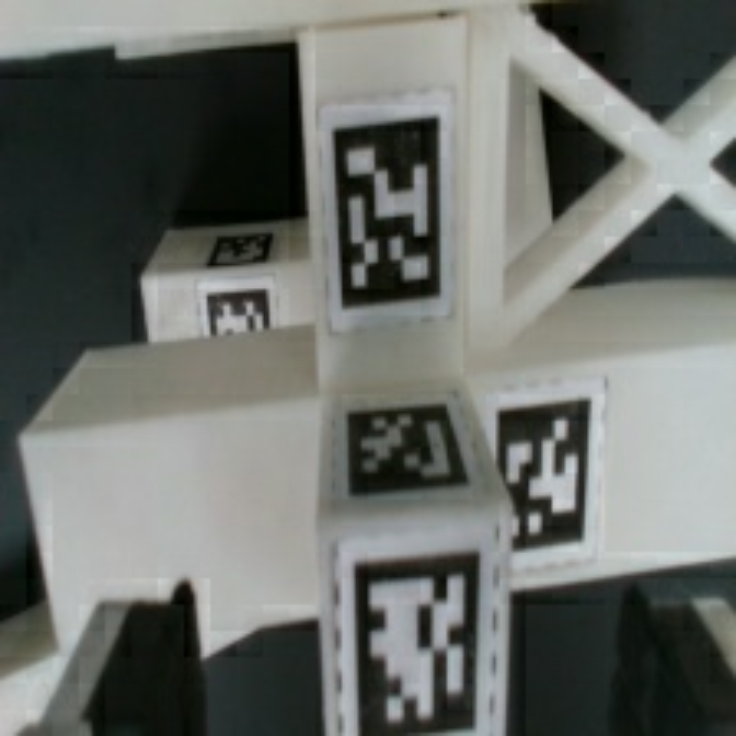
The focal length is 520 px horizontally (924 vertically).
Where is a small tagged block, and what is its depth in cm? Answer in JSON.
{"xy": [415, 510], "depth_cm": 8.2}
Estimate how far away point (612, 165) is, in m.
0.20
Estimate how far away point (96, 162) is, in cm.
19.0
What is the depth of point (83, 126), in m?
0.19
